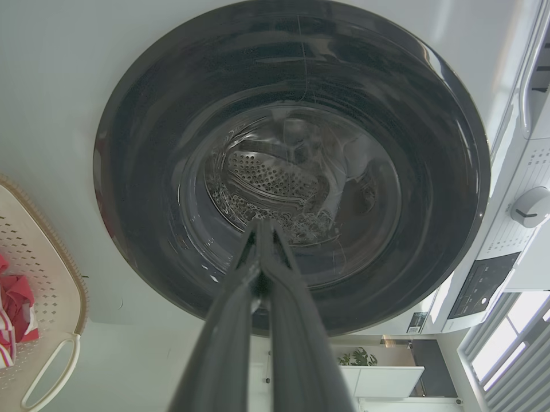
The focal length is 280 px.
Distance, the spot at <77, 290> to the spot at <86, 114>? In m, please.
approximately 0.266 meters
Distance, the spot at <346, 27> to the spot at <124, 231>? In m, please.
approximately 0.362 meters
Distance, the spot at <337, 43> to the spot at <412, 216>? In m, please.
approximately 0.222 meters
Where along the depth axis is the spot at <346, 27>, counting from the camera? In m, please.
approximately 0.272 meters
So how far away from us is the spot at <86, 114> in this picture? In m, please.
approximately 0.333 meters
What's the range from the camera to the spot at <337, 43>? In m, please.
approximately 0.275 meters
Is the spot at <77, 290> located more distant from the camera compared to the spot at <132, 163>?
yes
